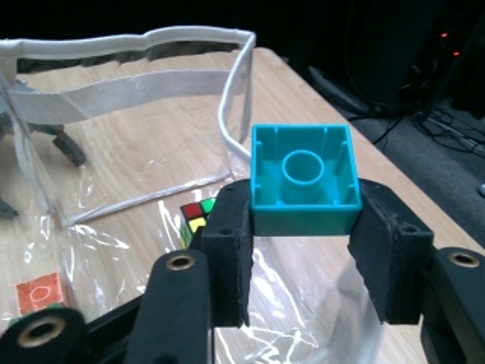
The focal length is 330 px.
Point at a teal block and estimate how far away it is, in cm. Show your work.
Location: (305, 190)
Opposite edges: (306, 125), (306, 234)
Apparent size = 234 - 125 = 109 px
Real size: about 3.4 cm
Depth = focal length * real size / apparent size = 330 * 3.4 / 109 = 10.3 cm
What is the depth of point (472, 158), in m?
1.75
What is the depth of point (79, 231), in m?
0.34
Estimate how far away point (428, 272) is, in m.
0.07
